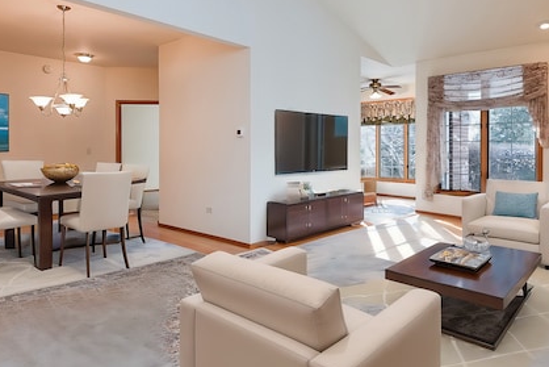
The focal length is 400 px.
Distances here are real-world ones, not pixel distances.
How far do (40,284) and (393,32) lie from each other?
221 inches

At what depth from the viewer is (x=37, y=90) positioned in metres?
7.02

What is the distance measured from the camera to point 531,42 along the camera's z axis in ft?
18.7

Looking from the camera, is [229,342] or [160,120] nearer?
[229,342]

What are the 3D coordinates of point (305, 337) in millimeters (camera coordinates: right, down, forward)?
(107, 512, 1407)

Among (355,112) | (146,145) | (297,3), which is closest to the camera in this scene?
(297,3)

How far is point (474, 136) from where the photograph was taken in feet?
22.0

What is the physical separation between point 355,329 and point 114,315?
222 cm

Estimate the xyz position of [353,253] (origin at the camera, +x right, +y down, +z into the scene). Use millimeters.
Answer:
(930, 794, 4725)

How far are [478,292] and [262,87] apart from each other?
3527mm

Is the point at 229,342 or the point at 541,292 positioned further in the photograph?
the point at 541,292

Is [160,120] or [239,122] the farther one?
[160,120]

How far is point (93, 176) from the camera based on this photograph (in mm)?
3936

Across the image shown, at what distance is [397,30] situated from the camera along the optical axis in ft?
19.7

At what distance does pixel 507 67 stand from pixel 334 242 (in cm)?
383

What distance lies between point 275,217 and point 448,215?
11.4ft

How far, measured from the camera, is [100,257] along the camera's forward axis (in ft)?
15.3

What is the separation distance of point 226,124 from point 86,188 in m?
1.93

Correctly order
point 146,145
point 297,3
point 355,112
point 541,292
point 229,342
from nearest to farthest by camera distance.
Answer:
point 229,342
point 541,292
point 297,3
point 355,112
point 146,145

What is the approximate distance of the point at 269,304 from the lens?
1.47 m

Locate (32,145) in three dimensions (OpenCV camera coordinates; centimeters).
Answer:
(-413, -68, 712)

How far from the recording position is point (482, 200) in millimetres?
4842

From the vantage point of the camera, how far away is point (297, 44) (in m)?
5.55
